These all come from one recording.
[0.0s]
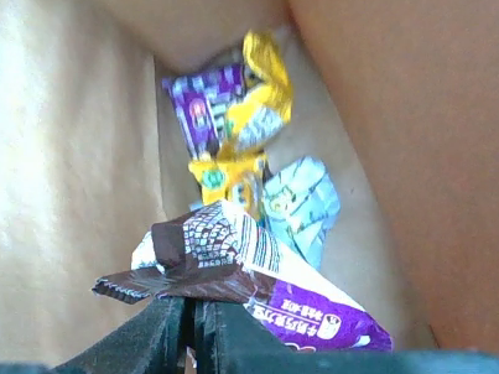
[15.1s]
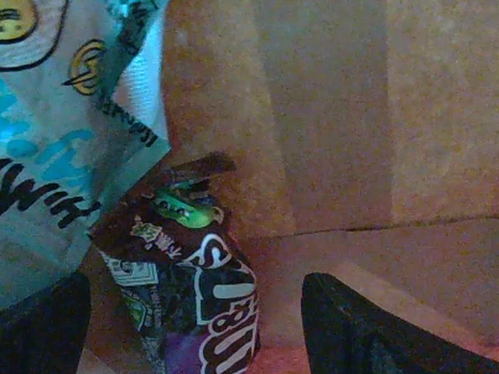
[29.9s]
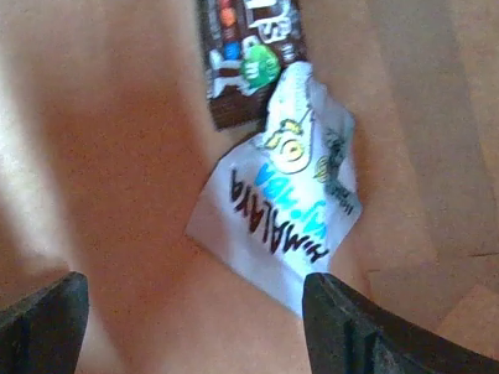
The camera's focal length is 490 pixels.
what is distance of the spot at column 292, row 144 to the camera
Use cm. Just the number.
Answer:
23.5
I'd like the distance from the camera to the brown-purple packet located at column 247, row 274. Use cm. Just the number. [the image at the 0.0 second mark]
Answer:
12.4
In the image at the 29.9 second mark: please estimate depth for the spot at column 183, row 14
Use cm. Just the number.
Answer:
21.5
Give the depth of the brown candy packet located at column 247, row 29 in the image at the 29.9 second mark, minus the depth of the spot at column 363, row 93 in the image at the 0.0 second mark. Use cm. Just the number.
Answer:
-8.0
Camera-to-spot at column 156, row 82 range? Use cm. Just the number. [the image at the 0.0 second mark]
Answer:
38.7
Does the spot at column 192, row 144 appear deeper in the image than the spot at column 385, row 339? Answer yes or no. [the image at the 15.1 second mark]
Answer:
Yes.
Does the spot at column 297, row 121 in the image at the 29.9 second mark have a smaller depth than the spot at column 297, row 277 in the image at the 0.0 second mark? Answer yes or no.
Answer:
No.
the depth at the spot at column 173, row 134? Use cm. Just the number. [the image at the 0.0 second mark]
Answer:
37.6
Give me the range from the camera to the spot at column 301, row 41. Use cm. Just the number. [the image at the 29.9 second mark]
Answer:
23.9
